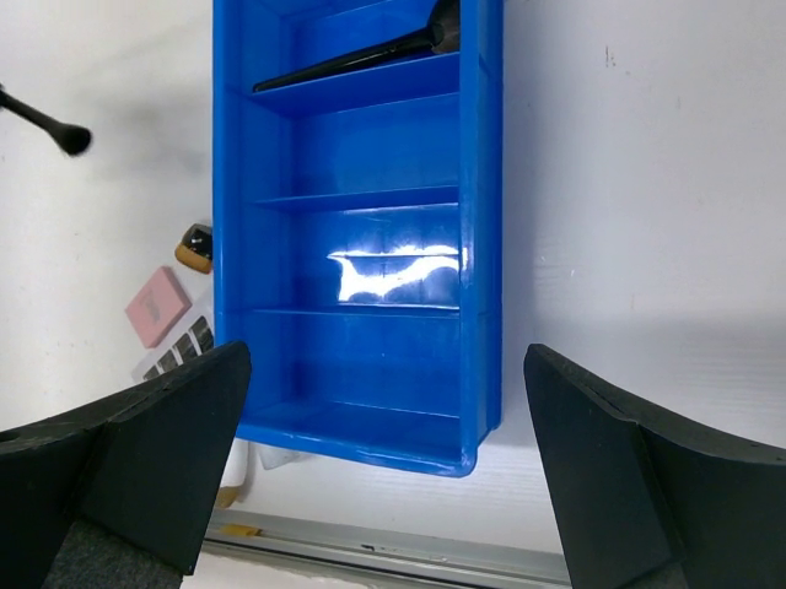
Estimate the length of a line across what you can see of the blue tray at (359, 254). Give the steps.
Real size ≈ 20.2 cm
Edges: (215, 238), (500, 238)
Apparent size = 500 − 215 = 285 px
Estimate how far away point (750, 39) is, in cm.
28.3
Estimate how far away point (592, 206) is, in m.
0.321
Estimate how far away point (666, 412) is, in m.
0.090
